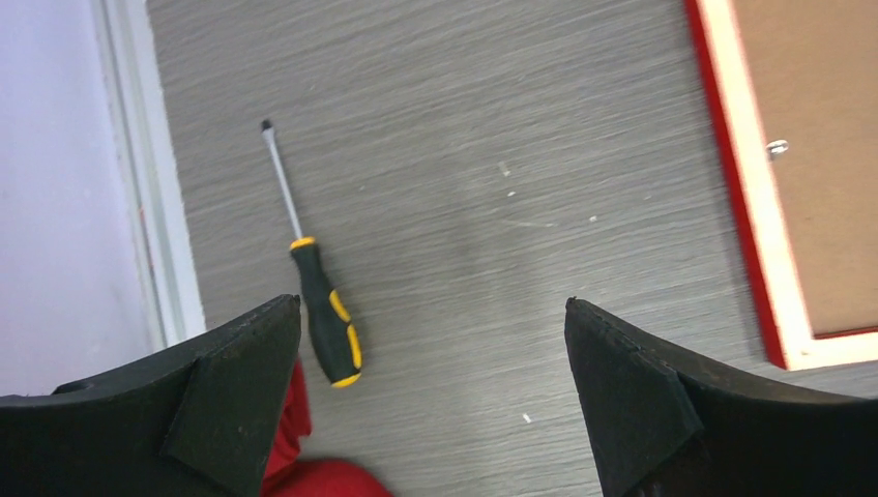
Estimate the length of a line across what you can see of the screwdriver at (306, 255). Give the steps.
Actual size ≈ 20.2 cm
Opposite edges: (262, 122), (349, 384)
Apparent size = √((349 − 262)² + (384 − 122)²) = 276 px
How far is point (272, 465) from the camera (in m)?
0.27
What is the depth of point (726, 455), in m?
0.07
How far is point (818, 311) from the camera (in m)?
0.27
